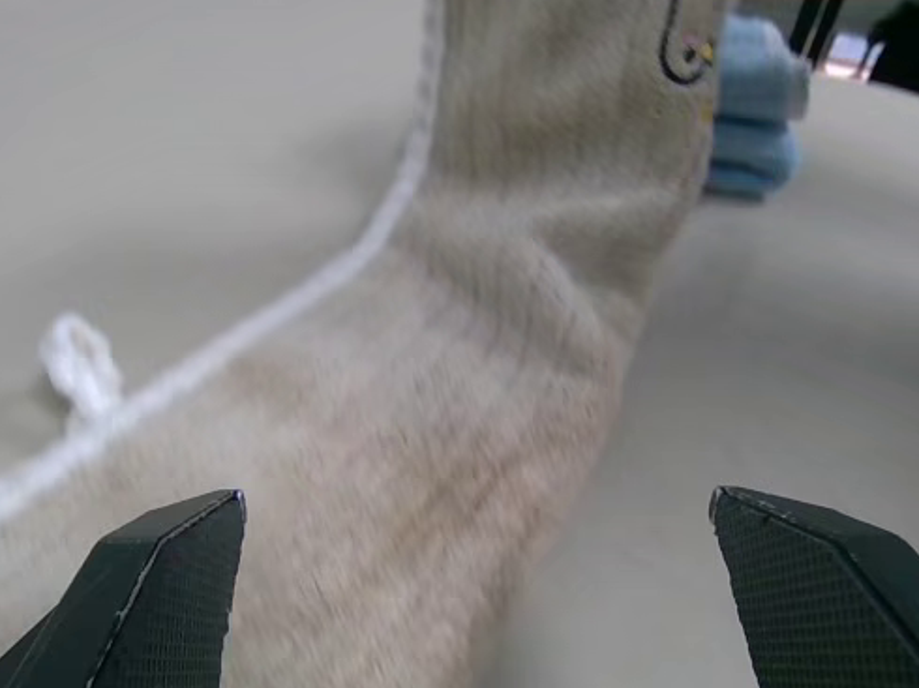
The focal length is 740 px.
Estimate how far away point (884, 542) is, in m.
0.076
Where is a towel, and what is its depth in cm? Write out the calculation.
Position in the image: (756, 156)
Endpoints: (749, 198), (757, 123)
Span in pixels = √((757 - 749)² + (198 - 123)²) = 75 px
Actual span ≈ 3.1 cm
Depth = focal length × actual span / span in pixels = 740 × 3.1 / 75 = 30.6 cm
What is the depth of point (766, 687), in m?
0.090
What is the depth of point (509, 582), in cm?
15.1
